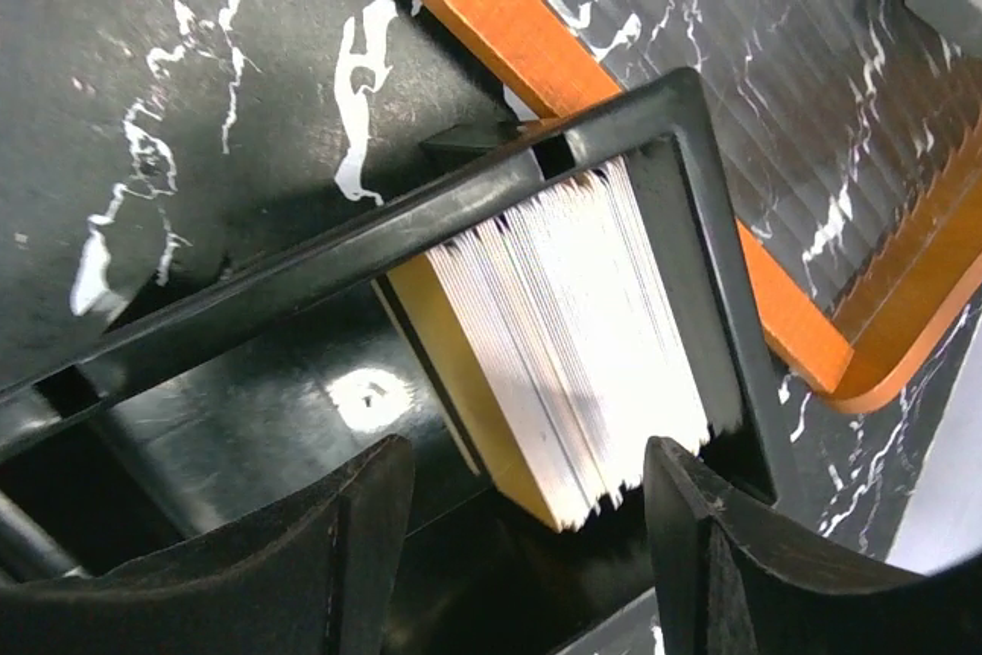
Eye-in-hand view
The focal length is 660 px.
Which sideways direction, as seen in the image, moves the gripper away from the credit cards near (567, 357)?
left
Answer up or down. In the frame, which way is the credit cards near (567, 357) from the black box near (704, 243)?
down
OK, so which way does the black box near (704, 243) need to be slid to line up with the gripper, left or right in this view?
left
